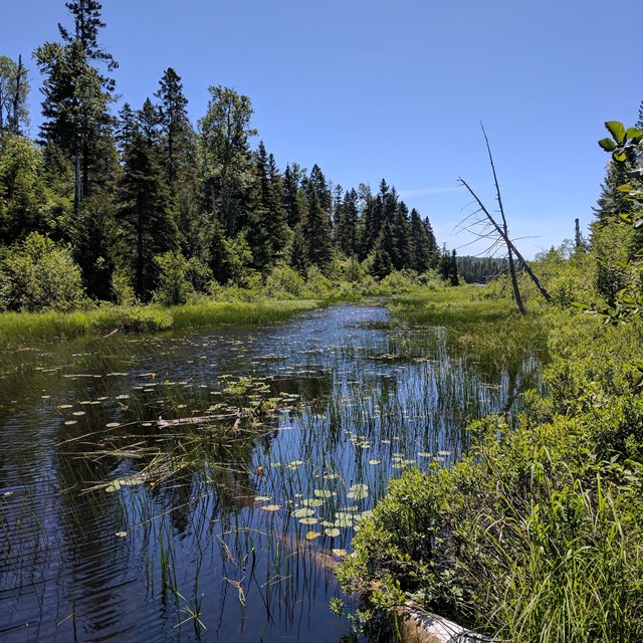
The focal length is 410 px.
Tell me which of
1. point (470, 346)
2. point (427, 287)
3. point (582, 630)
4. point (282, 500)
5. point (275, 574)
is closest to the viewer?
point (582, 630)

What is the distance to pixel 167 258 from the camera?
88.0ft

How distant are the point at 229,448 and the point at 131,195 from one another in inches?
1183

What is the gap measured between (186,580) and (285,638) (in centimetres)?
106

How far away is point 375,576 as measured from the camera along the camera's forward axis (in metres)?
2.87

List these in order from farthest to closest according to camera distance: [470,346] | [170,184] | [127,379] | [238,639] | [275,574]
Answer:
[170,184], [470,346], [127,379], [275,574], [238,639]

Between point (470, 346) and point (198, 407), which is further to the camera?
point (470, 346)

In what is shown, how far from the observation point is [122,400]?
8.66 m

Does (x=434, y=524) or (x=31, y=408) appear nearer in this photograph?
(x=434, y=524)

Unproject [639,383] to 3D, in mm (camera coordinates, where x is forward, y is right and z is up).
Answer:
(2502, 1940, -377)

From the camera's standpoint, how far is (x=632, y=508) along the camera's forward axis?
93.5 inches

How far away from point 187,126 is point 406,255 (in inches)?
1609

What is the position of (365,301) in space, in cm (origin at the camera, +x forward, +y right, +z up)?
(4441, 473, 212)

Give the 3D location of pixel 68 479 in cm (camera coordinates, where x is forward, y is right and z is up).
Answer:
(526, -324, -203)

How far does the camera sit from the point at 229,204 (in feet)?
153

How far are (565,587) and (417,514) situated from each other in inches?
47.4

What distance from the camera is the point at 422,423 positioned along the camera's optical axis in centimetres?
709

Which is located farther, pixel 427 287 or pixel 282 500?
pixel 427 287

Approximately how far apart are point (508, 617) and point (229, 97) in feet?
165

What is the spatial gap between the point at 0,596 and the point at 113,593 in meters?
0.88

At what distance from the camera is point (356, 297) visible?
48.6 m

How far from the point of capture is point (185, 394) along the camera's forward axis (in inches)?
353

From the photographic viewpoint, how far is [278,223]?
5275 centimetres
